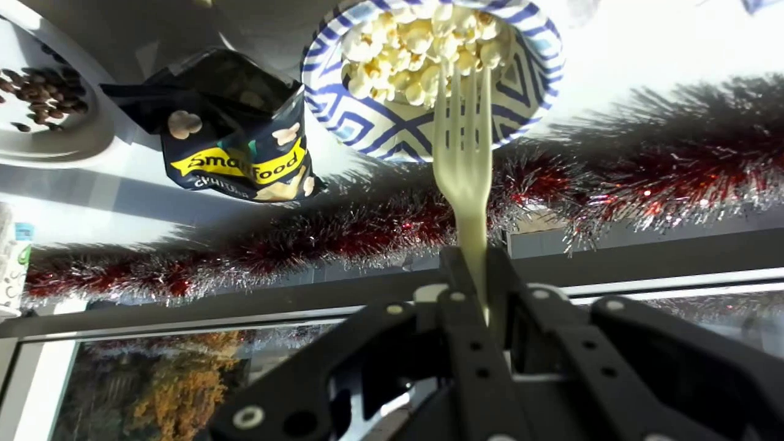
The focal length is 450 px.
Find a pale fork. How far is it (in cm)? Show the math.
Position in the image: (461, 164)
Edges: (441, 192), (489, 192)
Apparent span = 489 − 441 = 48 px
Actual span ≈ 1.8 cm
Depth = focal length × actual span ÷ apparent span = 450 × 1.8 ÷ 48 = 16.9 cm
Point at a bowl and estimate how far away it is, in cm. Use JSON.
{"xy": [384, 129], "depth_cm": 29.2}
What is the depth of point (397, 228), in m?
0.472
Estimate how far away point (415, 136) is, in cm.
29.6
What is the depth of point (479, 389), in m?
0.084
